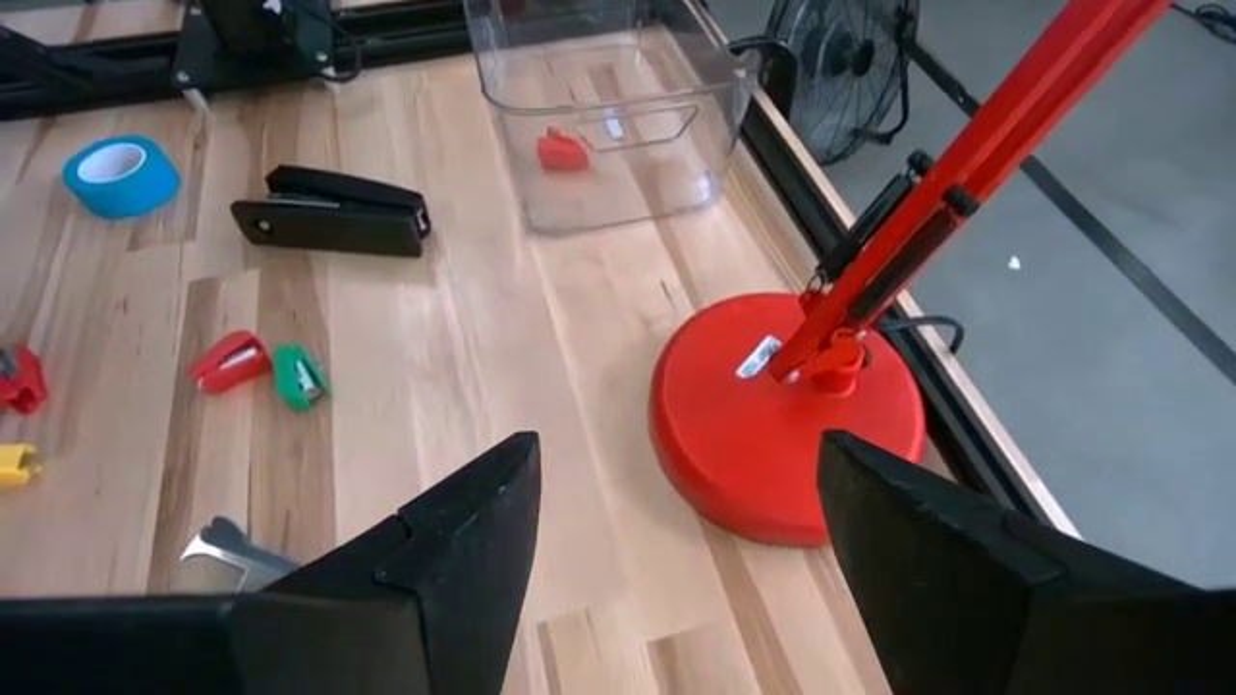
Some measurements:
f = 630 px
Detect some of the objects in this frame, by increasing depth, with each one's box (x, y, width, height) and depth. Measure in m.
1. gray metal tool: [180, 517, 119, 76]; 0.288 m
2. red desk lamp: [651, 0, 519, 546]; 0.334 m
3. clear plastic bin: [465, 0, 294, 232]; 0.353 m
4. black stapler: [232, 166, 199, 91]; 0.413 m
5. blue tape roll: [62, 135, 118, 85]; 0.425 m
6. black fan: [765, 0, 154, 164]; 1.640 m

